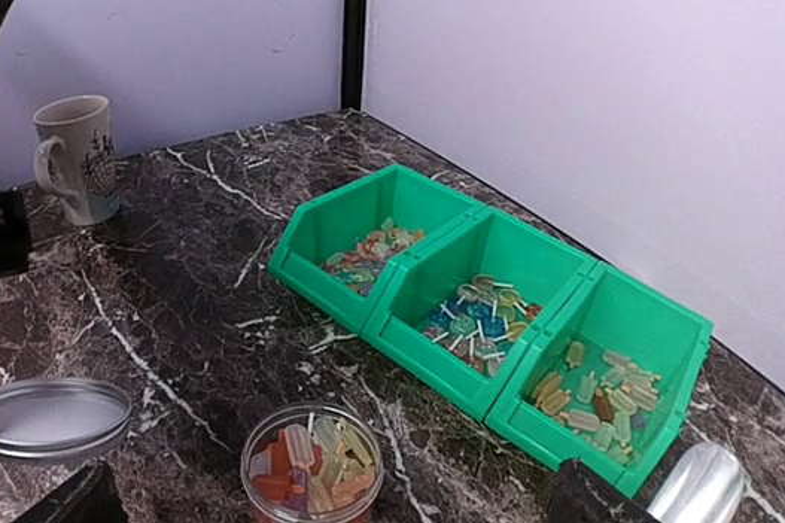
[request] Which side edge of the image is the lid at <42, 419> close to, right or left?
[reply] left
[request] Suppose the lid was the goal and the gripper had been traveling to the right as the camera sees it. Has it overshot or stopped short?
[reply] overshot
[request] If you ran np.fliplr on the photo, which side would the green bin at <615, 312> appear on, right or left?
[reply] left
